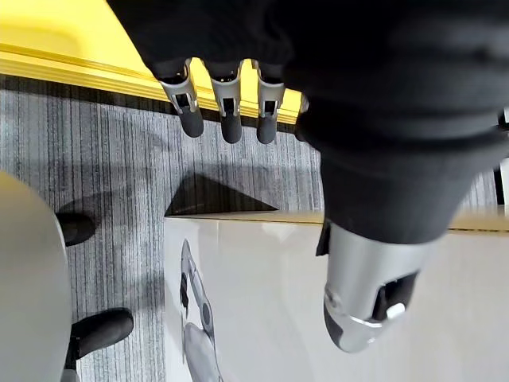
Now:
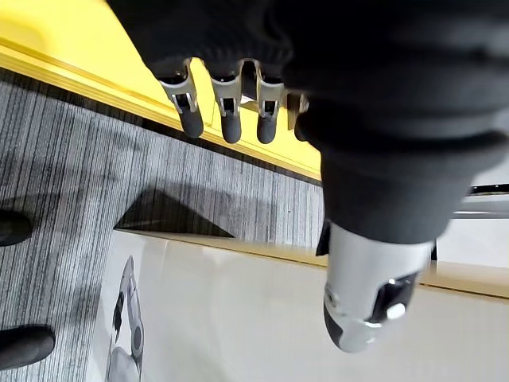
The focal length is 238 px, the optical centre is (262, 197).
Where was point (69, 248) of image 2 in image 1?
[130, 239]
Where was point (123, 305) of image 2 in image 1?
[187, 284]
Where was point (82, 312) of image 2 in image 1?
[151, 293]
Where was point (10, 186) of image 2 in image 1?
[67, 191]
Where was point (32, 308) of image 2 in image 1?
[108, 295]
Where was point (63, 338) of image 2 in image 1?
[139, 318]
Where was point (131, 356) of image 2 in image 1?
[203, 331]
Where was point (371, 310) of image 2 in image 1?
on the gripper
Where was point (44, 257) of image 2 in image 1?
[110, 249]
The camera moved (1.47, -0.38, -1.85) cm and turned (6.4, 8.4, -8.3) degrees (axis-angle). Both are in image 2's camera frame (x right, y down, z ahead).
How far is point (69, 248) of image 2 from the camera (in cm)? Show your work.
Match in image 1: (130, 239)
Lens distortion: small
Corrected for the turn = (130, 239) rotated by (-6.4, -8.4, 8.3) degrees = (68, 248)
Disparity in x = 68 − 69 = -1 px, too small to triangulate
Depth by eye ≈ 48.9 cm
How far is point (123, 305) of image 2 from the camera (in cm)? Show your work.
Match in image 1: (187, 284)
Lens distortion: small
Corrected for the turn = (187, 284) rotated by (-6.4, -8.4, 8.3) degrees = (126, 306)
Disparity in x = 126 − 123 = 3 px, too small to triangulate
Depth by eye ≈ 40.4 cm
